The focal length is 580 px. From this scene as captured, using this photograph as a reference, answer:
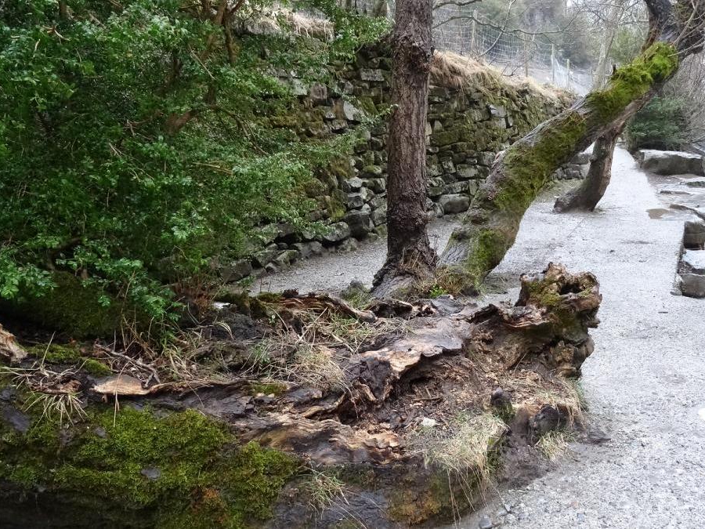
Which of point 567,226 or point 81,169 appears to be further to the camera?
point 567,226

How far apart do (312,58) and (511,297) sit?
3038 millimetres

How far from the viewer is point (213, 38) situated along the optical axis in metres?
2.54

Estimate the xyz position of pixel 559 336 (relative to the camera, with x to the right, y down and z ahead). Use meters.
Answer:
(1.09, 0.38, 2.99)

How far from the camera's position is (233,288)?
2845 millimetres

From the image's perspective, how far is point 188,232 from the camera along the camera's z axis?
199 cm

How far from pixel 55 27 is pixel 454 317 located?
7.00 ft

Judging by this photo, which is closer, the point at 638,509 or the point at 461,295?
the point at 638,509

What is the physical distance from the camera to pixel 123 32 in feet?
6.27

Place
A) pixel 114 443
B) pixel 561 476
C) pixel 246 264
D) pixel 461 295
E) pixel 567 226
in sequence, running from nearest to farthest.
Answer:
pixel 114 443, pixel 561 476, pixel 461 295, pixel 246 264, pixel 567 226

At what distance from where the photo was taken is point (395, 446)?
87.0 inches

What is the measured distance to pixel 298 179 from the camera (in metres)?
3.28

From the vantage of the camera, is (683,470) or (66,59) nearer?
(66,59)

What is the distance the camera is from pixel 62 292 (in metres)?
2.21

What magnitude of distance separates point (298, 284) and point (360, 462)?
13.0 ft

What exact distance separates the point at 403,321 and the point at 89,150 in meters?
1.61

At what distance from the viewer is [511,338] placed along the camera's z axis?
2.96 metres

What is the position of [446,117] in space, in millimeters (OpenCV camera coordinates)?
(1528, -2364, 9307)

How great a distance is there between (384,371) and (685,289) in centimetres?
448

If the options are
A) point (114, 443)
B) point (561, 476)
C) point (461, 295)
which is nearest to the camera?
point (114, 443)

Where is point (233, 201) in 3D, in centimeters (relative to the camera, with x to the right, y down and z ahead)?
(-50, -26, 247)

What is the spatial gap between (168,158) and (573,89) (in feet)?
55.6

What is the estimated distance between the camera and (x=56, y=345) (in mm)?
2116
